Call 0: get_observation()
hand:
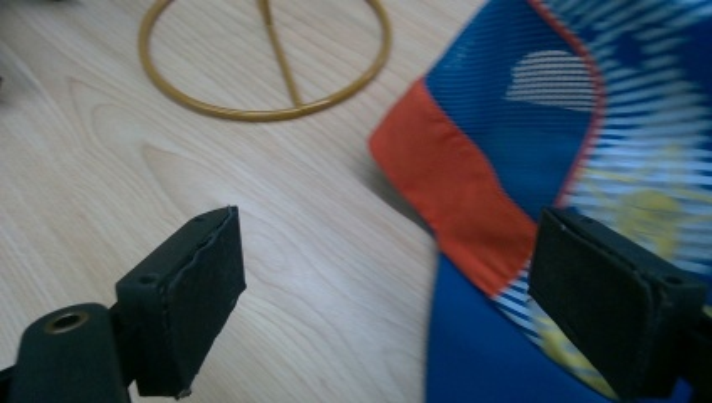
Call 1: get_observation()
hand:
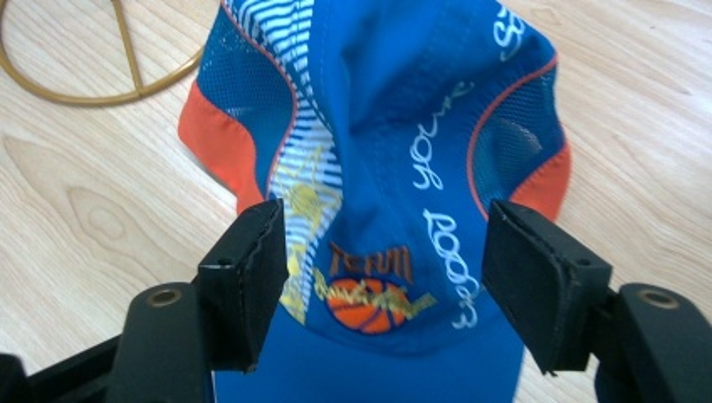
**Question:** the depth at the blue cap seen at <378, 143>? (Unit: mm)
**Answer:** approximately 125 millimeters

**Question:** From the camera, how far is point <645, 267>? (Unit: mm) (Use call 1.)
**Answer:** approximately 196 millimeters

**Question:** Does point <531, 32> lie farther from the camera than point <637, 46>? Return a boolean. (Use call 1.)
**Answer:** false

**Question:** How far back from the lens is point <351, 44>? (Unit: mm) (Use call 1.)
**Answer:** approximately 109 millimeters

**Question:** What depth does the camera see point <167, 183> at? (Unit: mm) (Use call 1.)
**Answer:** approximately 209 millimeters

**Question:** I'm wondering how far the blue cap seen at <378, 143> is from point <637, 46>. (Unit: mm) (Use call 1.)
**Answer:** approximately 228 millimeters

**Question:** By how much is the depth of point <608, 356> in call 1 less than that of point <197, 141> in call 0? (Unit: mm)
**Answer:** 124 millimeters

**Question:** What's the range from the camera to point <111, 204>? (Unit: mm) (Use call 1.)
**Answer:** approximately 205 millimeters

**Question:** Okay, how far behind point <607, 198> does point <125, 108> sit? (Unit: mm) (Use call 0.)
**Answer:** approximately 90 millimeters

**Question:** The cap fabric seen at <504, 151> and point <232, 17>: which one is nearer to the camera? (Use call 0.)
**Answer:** the cap fabric seen at <504, 151>

